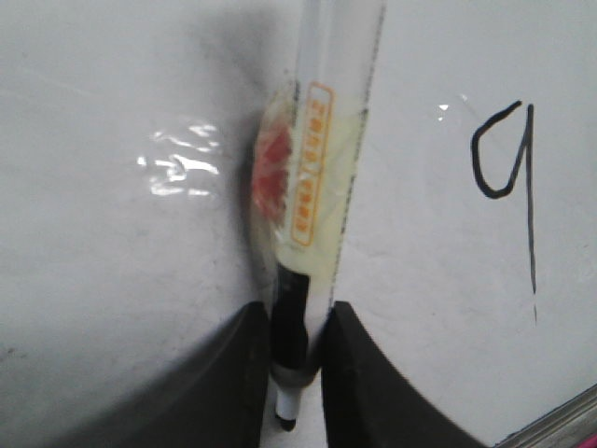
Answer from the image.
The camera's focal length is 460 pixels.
In the depth comparison of the marker at <312, 215> and the surface at <509, 327>, the closer one is the marker at <312, 215>.
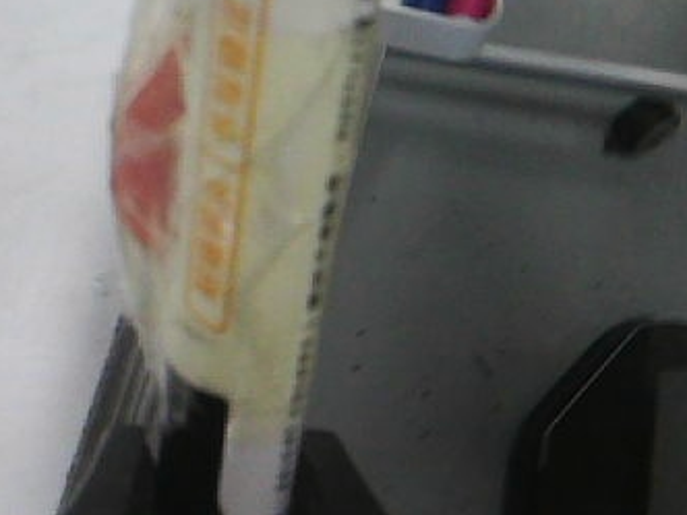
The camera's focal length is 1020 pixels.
In the depth comparison of the marker at <265, 174> and the surface at <532, 385>, the closer one is the marker at <265, 174>.
